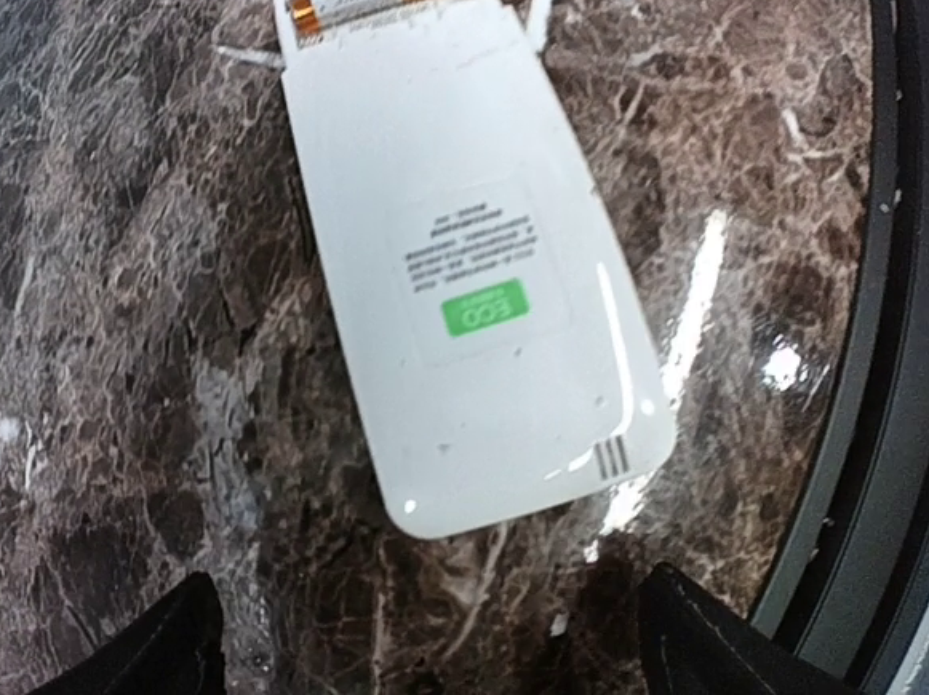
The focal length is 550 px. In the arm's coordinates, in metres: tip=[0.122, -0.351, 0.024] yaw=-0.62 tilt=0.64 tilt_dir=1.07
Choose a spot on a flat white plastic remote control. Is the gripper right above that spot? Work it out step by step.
Flat white plastic remote control: at (466, 248)
Spot straight below the gripper: (437, 585)
Gap right in the image ≈ 0.007 m
Gap up in the image ≈ 0.065 m
Image right, in the arm's axes = (cos(yaw), sin(yaw)) = (cos(-0.62), sin(-0.62)) = (0.814, -0.581)
Image up, in the arm's axes = (-sin(yaw), cos(yaw)) = (0.581, 0.814)
Move = gap right · image right + gap up · image up = 0.007 · (0.814, -0.581) + 0.065 · (0.581, 0.814) = (0.043, 0.049) m
New position = tip + move = (0.122, -0.351) + (0.043, 0.049) = (0.165, -0.302) m
Length of the move = √(0.043² + 0.049²) = 0.065 m
Lined up (within 0.02 m)? 0.065 ≥ 0.02, so no
